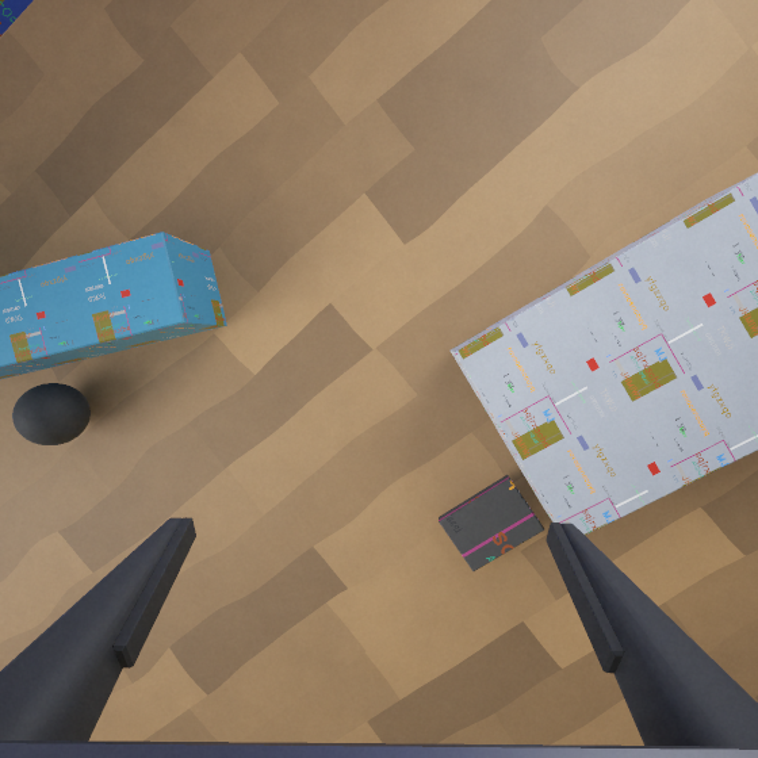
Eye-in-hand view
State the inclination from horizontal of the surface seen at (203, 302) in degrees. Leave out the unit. 90
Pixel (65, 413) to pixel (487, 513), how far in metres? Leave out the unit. 0.26
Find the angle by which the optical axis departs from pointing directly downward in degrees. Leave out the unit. 8
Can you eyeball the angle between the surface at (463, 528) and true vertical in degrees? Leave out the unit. 90
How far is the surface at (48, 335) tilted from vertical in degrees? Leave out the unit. 90
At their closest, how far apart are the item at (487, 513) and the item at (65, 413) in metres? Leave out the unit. 0.23
